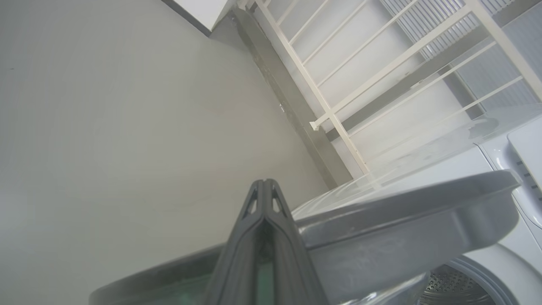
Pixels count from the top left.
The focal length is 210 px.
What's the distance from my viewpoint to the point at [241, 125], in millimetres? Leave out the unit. 917
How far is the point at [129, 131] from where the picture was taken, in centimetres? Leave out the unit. 61.0
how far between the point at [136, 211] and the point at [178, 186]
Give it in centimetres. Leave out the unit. 13.0
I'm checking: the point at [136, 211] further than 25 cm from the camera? yes
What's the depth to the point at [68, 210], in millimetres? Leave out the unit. 443
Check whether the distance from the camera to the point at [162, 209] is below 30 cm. no
